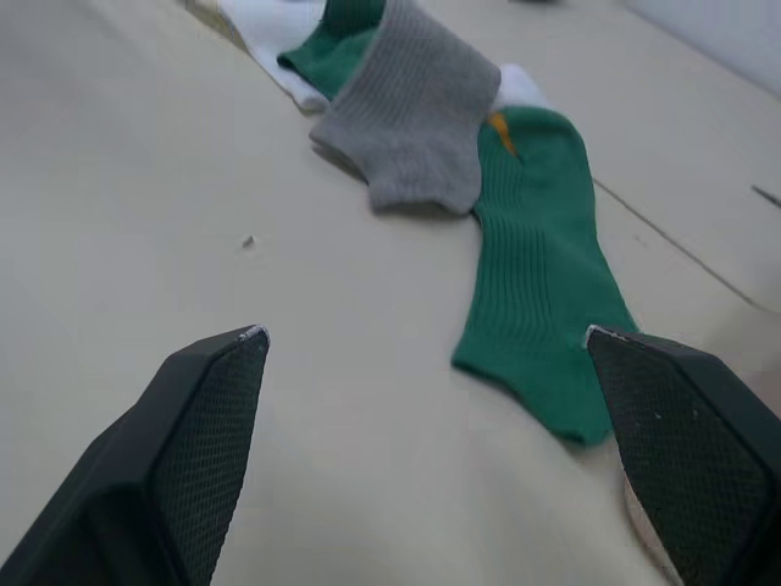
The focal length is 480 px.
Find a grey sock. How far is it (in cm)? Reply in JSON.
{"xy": [413, 106], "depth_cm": 25.7}
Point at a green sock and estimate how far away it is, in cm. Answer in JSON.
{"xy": [546, 286], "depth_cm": 21.7}
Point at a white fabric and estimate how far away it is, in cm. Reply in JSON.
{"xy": [272, 27], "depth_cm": 30.0}
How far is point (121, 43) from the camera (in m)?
0.272
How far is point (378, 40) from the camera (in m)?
0.245
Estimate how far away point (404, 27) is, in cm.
24.6
